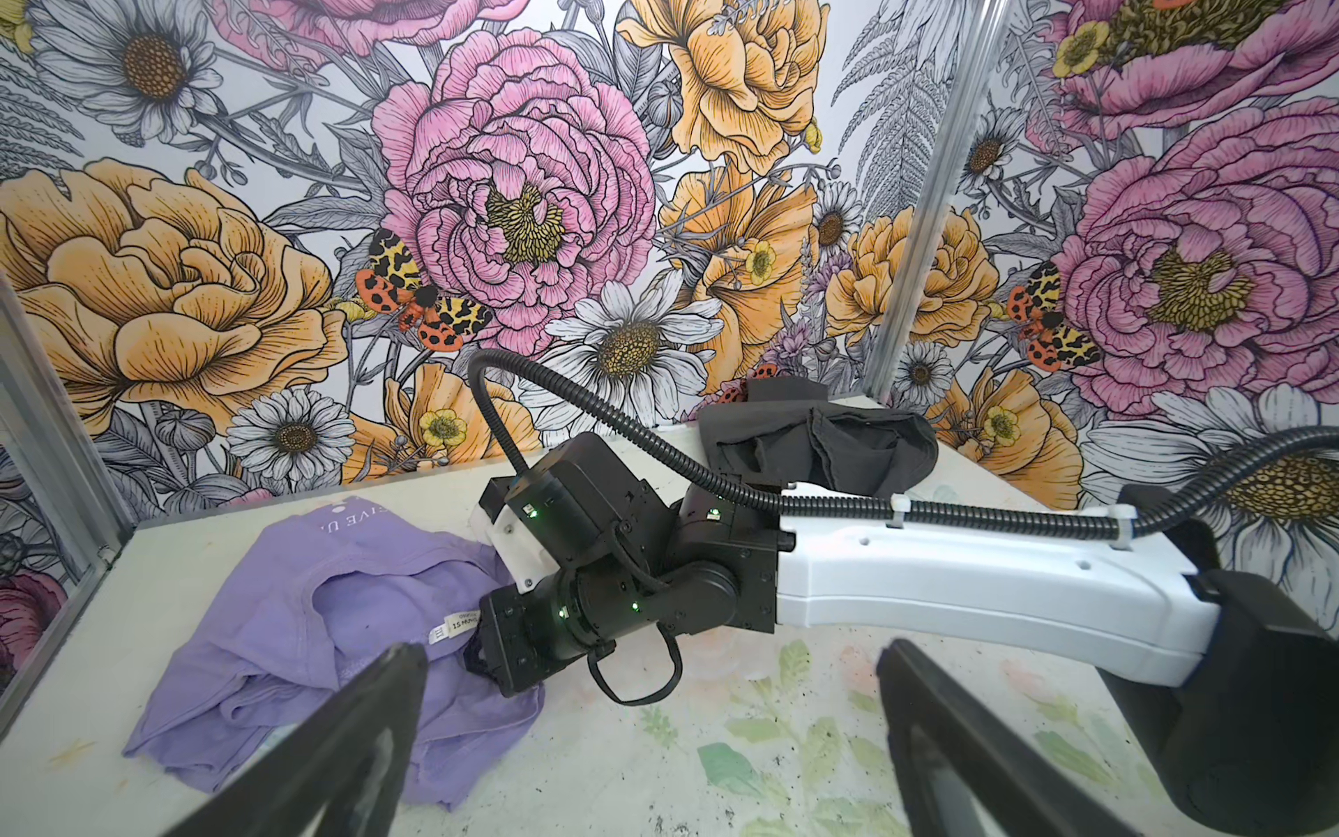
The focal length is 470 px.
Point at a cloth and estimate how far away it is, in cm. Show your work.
Position in the image: (844, 448)
Edges: (698, 430), (936, 460)
Apparent size = √((936 − 698)² + (460 − 430)²) = 240 px
True size ≈ 36.6 cm
Depth = focal length × true size ÷ apparent size = 470 × 36.6 ÷ 240 = 71.7 cm
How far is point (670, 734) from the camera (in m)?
0.38
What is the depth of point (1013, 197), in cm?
74.2
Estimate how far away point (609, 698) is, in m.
0.40
